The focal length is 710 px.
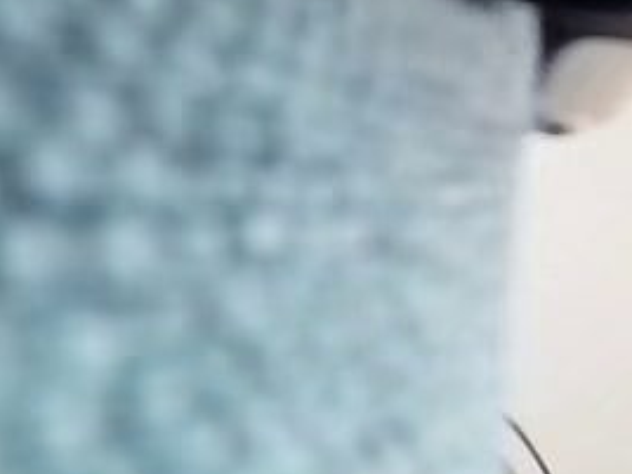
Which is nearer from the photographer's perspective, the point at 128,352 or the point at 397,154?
the point at 128,352

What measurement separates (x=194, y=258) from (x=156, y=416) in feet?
0.045

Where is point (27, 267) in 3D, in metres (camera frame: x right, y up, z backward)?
(-0.021, -0.002, -0.050)

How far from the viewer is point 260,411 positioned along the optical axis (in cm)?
7.0

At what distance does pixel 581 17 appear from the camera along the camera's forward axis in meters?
0.110

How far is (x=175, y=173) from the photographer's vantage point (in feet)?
0.200

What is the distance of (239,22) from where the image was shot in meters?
0.066

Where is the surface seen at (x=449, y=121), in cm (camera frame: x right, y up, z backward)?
(1.9, 1.7, -10.7)

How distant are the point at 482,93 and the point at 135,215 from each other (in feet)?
0.245

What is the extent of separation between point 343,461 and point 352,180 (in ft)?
0.105

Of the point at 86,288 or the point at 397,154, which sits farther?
the point at 397,154

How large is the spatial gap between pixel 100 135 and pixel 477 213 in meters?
0.072

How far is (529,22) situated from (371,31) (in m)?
0.057

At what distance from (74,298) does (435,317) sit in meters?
0.061

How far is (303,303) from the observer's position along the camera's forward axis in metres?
0.077

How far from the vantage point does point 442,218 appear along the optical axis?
104 millimetres

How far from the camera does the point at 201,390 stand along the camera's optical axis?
0.204 feet

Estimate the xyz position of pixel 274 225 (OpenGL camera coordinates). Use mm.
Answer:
(-5, 1, -74)

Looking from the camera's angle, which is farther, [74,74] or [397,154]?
[397,154]

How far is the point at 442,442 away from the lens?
0.336 ft

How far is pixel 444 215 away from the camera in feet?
0.343
